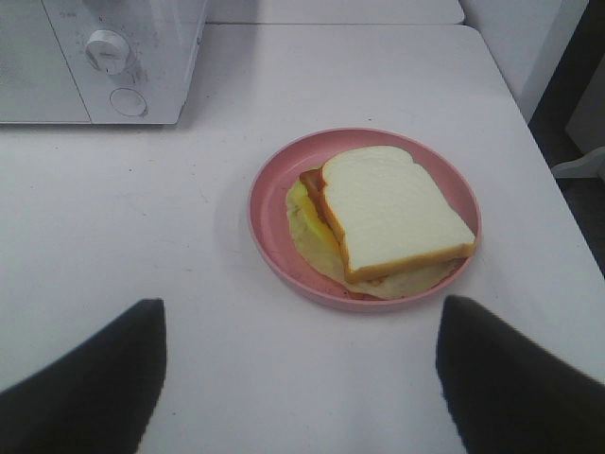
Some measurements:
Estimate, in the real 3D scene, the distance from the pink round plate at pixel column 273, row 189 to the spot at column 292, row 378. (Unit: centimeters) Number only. 18.5
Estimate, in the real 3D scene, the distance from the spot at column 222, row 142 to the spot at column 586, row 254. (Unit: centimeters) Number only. 38.0
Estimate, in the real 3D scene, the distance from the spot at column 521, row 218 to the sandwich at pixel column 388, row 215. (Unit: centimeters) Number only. 15.8
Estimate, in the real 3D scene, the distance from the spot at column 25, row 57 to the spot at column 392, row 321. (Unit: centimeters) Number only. 41.9
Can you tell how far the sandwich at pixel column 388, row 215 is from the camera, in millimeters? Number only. 395
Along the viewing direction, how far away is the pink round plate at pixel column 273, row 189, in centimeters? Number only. 46.7
